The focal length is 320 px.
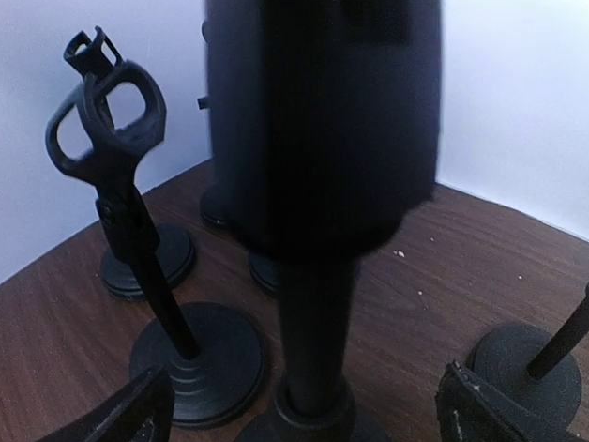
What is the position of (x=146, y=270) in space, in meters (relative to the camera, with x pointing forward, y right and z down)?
(0.154, -0.077, 0.026)

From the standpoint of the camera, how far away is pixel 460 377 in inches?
3.11

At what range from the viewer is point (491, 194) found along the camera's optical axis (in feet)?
1.37

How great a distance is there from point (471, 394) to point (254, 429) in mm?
155

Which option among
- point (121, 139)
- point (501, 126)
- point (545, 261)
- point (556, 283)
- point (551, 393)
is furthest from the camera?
point (501, 126)

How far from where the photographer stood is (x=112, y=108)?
404mm

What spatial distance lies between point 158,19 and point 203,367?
1.594 ft

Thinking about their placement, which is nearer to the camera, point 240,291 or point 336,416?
point 336,416

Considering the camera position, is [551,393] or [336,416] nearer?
[336,416]

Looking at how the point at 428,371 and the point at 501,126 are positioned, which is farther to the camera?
the point at 501,126

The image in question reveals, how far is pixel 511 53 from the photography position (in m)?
0.30

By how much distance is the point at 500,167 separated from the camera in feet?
1.28

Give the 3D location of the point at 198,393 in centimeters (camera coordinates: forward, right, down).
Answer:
(19.4, -6.8, 12.1)

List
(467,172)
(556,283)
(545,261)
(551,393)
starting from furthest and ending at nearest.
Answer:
(467,172) > (545,261) > (556,283) > (551,393)

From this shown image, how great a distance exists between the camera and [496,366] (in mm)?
191

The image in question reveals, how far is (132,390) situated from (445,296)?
0.28 meters

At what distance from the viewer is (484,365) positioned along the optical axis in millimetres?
195

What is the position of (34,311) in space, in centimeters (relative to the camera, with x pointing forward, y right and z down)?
(26.4, -29.2, 10.1)

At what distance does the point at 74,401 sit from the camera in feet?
0.63

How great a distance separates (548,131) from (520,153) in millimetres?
54

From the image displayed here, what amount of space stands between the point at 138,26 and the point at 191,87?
0.15 metres

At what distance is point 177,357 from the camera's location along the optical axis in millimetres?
214

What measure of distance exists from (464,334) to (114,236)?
0.27 m
